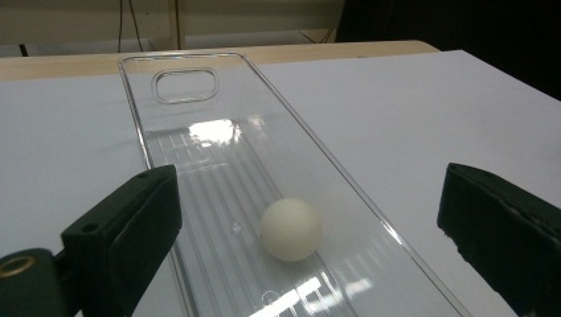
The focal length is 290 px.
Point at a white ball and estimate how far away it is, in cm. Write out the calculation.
Pixel: (291, 221)
Edges: (291, 198), (291, 260)
Apparent span = 260 - 198 = 62 px
True span ≈ 3.9 cm
Depth = focal length × true span / apparent span = 290 × 3.9 / 62 = 18.2 cm
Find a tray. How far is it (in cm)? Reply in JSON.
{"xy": [221, 128], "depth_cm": 28.7}
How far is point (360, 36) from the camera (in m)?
1.397
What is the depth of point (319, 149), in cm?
18.0
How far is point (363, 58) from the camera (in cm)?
48.2
